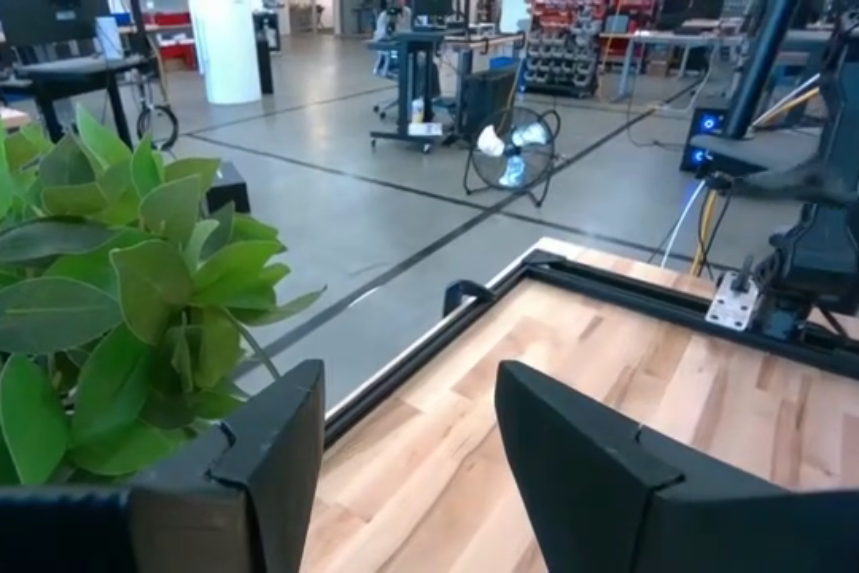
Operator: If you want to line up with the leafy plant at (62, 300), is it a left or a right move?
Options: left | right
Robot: left
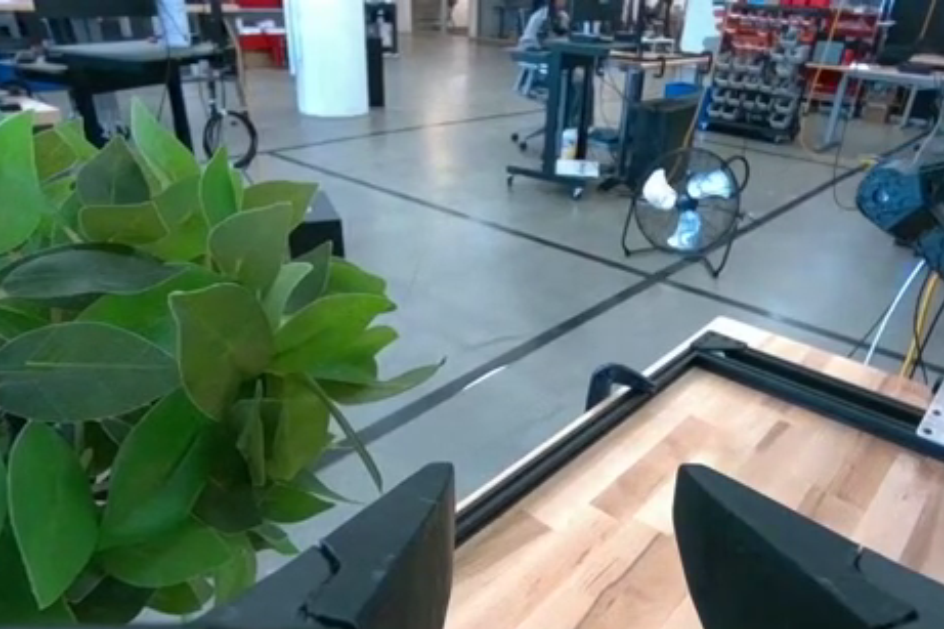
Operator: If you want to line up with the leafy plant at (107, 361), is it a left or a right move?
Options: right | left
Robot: left
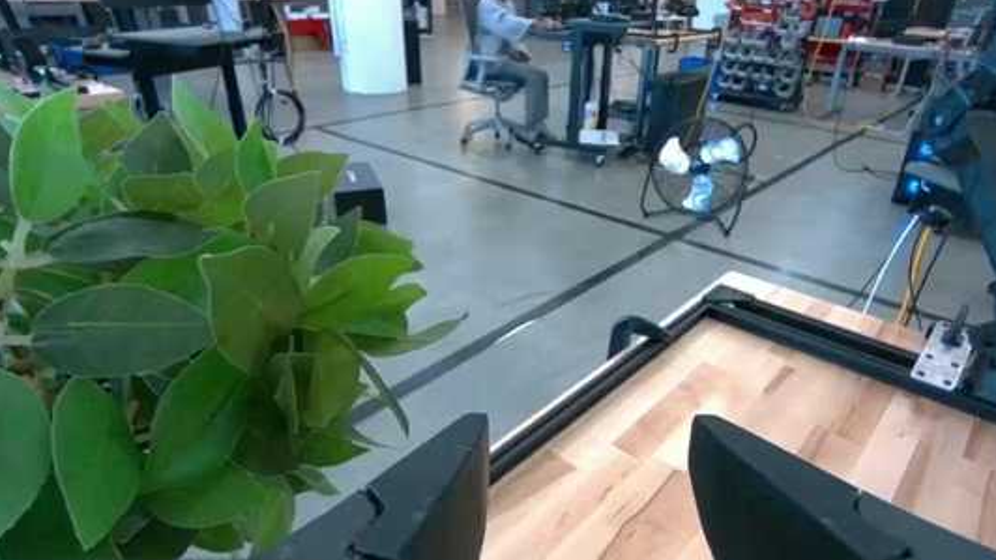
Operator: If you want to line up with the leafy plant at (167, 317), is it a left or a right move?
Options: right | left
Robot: left
